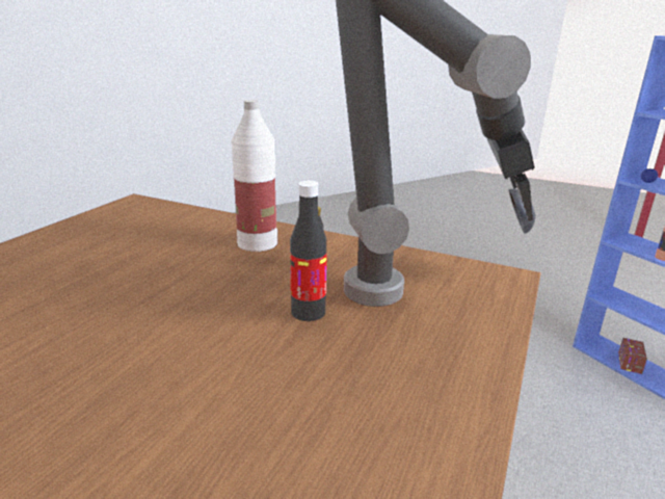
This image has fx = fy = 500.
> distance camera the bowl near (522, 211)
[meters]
0.900 metres.
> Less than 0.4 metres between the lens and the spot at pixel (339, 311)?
No.
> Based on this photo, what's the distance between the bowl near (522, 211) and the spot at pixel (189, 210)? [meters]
0.827 metres.
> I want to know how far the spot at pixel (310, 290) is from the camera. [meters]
0.816 metres.
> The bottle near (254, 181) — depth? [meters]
1.027 metres.
